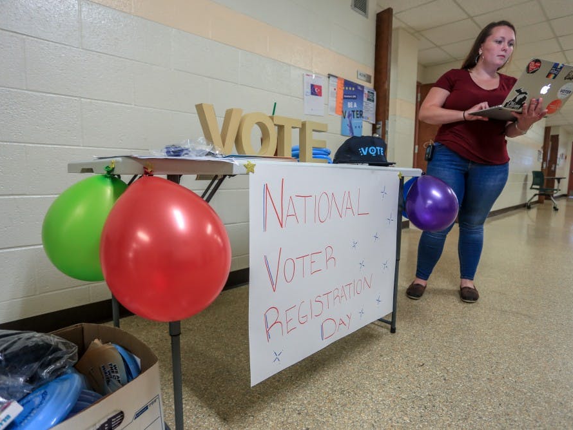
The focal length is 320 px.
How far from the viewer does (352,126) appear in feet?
8.55

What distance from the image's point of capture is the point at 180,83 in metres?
1.65

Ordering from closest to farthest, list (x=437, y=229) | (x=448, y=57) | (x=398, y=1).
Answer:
1. (x=437, y=229)
2. (x=398, y=1)
3. (x=448, y=57)

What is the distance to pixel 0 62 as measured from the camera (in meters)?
1.20

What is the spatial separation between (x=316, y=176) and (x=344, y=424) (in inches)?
27.6

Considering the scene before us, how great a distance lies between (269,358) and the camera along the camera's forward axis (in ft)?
2.90

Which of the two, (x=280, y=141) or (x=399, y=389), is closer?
(x=399, y=389)

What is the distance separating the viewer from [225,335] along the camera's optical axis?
53.4 inches

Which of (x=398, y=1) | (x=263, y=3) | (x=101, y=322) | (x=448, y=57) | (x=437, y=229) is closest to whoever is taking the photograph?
(x=437, y=229)

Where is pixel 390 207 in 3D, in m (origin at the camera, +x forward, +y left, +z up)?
(1.29, -0.43, 0.03)

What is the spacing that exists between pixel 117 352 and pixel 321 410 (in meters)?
0.58

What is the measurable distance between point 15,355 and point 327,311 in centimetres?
79

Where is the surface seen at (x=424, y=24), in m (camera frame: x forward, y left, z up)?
(3.31, -1.47, 2.03)

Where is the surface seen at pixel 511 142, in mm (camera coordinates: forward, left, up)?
(5798, -4247, 1360)

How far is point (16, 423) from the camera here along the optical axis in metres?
0.56

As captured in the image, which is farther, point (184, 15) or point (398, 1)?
point (398, 1)

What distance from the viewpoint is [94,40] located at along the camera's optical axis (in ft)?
4.51

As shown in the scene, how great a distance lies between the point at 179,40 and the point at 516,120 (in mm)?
1701

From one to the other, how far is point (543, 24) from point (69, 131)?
14.6 ft

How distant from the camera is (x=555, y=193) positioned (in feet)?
37.4

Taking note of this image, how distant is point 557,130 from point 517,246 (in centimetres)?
949

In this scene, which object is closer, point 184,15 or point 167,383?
point 167,383

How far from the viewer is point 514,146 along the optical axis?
6.01 meters
